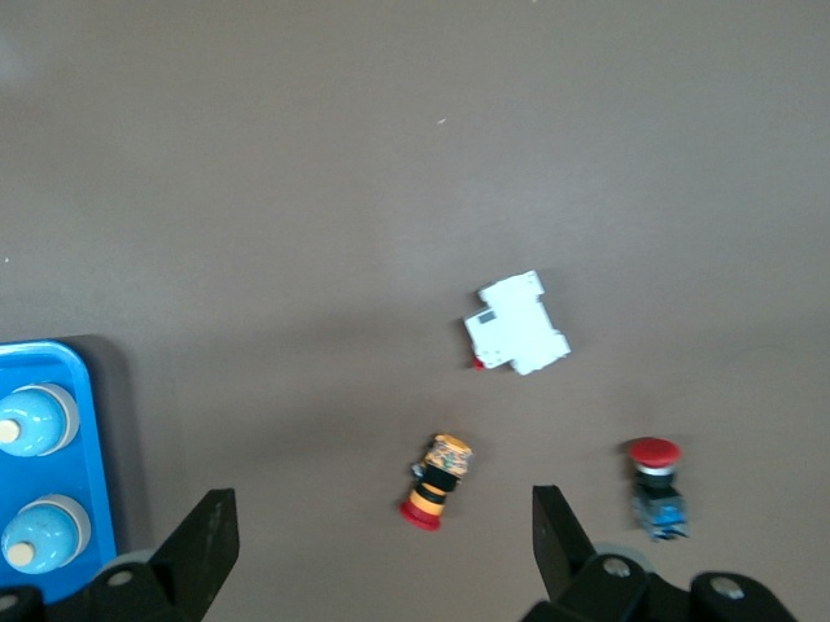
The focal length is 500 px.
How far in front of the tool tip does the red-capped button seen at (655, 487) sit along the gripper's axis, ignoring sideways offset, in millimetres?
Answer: 235 millimetres
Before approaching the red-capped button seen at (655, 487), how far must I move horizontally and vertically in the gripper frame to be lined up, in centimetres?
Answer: 21 centimetres right and 11 centimetres down
